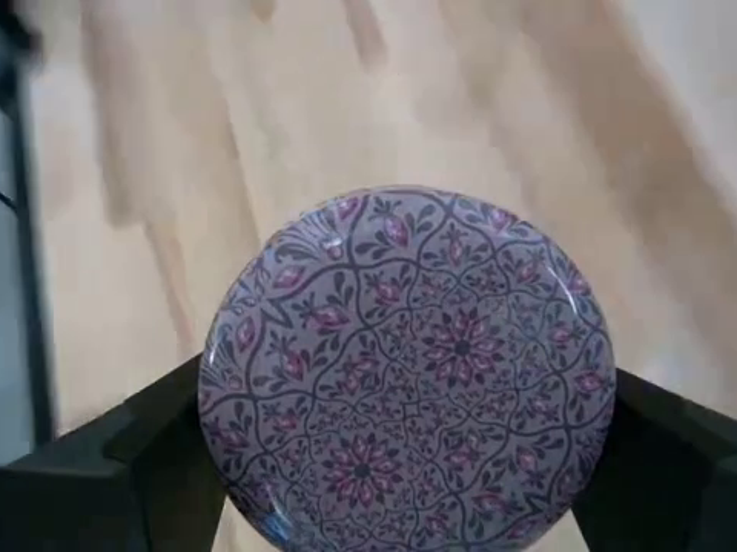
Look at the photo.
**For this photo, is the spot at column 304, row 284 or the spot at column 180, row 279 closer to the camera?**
It's the spot at column 304, row 284.

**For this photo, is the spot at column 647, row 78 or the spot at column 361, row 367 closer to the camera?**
It's the spot at column 361, row 367.

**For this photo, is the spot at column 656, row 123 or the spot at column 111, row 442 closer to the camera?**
It's the spot at column 111, row 442.

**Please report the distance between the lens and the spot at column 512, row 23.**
Depth: 0.203 m.

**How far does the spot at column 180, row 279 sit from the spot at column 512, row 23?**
The distance is about 0.183 m.

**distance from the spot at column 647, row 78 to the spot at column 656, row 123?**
They're about 0.017 m apart.

